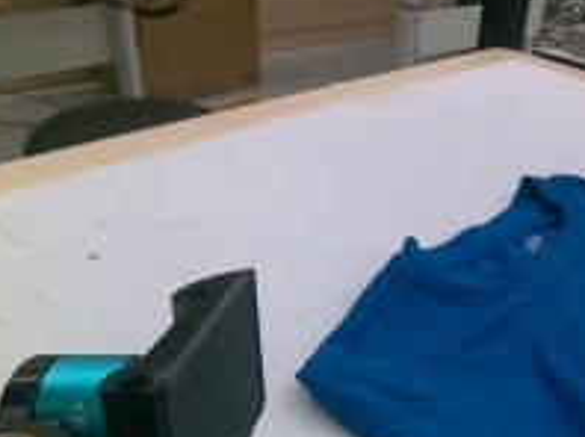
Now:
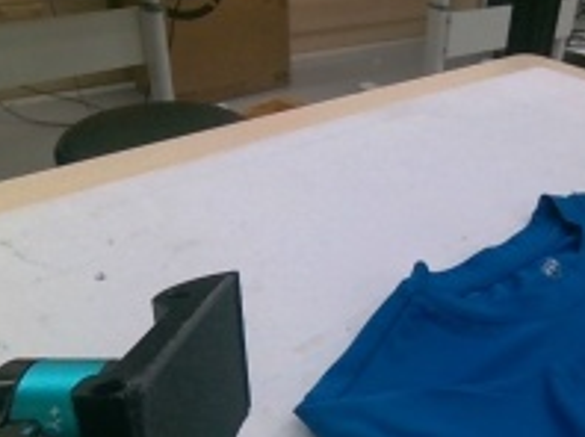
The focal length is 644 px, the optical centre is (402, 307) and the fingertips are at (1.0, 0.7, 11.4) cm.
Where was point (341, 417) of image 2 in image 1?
[340, 381]
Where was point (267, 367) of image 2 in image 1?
[265, 338]
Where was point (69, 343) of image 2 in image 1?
[69, 322]
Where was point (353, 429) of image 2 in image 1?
[352, 392]
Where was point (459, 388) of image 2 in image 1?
[453, 353]
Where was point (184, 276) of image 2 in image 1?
[177, 254]
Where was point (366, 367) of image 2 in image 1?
[362, 335]
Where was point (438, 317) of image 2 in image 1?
[429, 289]
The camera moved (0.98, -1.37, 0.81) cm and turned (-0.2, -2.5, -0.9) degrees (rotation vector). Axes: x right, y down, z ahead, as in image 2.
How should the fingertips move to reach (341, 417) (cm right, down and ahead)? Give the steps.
In image 1: (340, 381)
Lens distortion: small
Without the rotation = (340, 381) rotated by (0.2, 2.5, 0.9) degrees = (367, 378)
Parallax in y = 378 - 417 = -39 px
Pixels from centre = 378 - 307 = 71 px
Depth = (focal length · move down - pixels from centre · move ahead) / parallax = (644 · (-1.37) - 71 · 0.81) / (-39) = (-882.28 - 57.51) / (-39) = -939.79 / (-39) = 24.1 cm
Right of the camera = (x - centre x) · depth / focal length = (341 - 402) · 24.1 / 644 = -2.3 cm
Down from the camera = (y - centre y) · depth / focal length = (417 - 307) · 24.1 / 644 = 4.1 cm
Offset = (right, down, depth) - fingertips = (-2.3, 4.1, 24.1) - (1.0, 0.7, 11.4) = (-3.3, 3.4, 12.7) cm
Is that point where the fingertips would close? no
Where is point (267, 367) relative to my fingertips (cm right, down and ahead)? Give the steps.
In image 1: (265, 338)
Lens distortion: small
Without the rotation = (265, 338) rotated by (0.2, 2.5, 0.9) degrees = (294, 334)
Parallax in y = 334 - 367 = -33 px
Pixels from centre = 334 - 307 = 27 px
Depth = (focal length · move down - pixels from centre · move ahead) / parallax = (644 · (-1.37) - 27 · 0.81) / (-33) = (-882.28 - 21.87) / (-33) = -904.15 / (-33) = 27.4 cm
Right of the camera = (x - centre x) · depth / focal length = (267 - 402) · 27.4 / 644 = -5.7 cm
Down from the camera = (y - centre y) · depth / focal length = (367 - 307) · 27.4 / 644 = 2.6 cm
Offset = (right, down, depth) - fingertips = (-5.7, 2.6, 27.4) - (1.0, 0.7, 11.4) = (-6.7, 1.9, 16.0) cm
Is that point where the fingertips would close? no
